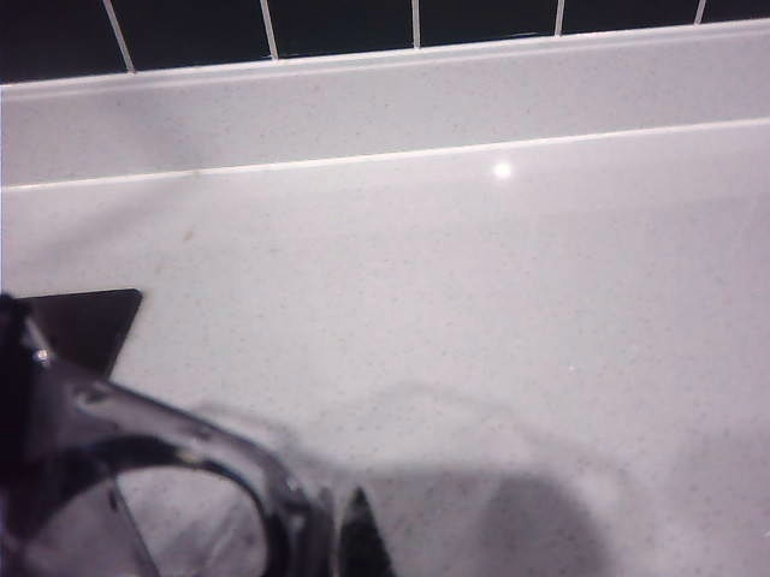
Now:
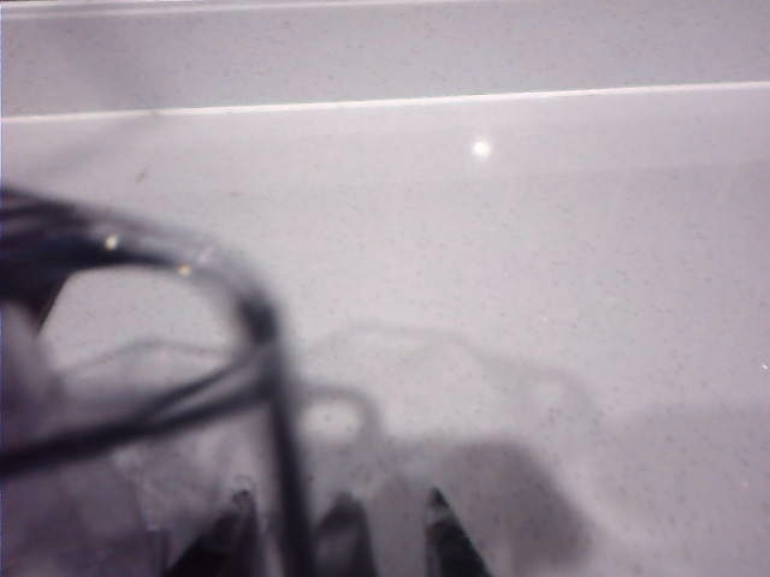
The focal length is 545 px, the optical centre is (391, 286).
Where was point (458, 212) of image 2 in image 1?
[484, 262]
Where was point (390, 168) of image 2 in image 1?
[418, 220]
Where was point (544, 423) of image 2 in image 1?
[574, 473]
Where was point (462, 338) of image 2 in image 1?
[493, 389]
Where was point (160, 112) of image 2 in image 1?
[202, 172]
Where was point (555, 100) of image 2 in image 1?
[573, 144]
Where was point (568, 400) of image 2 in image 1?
[596, 450]
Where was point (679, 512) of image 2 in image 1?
[704, 559]
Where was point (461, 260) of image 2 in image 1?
[489, 310]
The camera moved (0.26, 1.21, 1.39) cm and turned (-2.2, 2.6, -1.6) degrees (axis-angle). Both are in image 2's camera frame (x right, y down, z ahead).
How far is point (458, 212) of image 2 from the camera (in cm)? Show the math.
Same point in image 1: (484, 262)
Lens distortion: small
Without the rotation = (484, 262) rotated by (2.2, -2.6, 1.6) degrees = (460, 243)
Disparity in y = 243 - 212 = 31 px
Pixels from centre = 243 - 286 = -43 px
Depth = (focal length * move down - pixels from centre * move ahead) / disparity = (545 * 1.21 - (-43) * 1.39) / 31 = (659.45 - (-59.77)) / 31 = 719.22 / 31 = 23.2 cm
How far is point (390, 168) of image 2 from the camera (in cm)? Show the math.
Same point in image 1: (418, 220)
Lens distortion: small
Without the rotation = (418, 220) rotated by (2.2, -2.6, 1.6) degrees = (395, 199)
Disparity in y = 199 - 168 = 31 px
Pixels from centre = 199 - 286 = -87 px
Depth = (focal length * move down - pixels from centre * move ahead) / disparity = (545 * 1.21 - (-87) * 1.39) / 31 = (659.45 - (-120.93)) / 31 = 780.38 / 31 = 25.2 cm
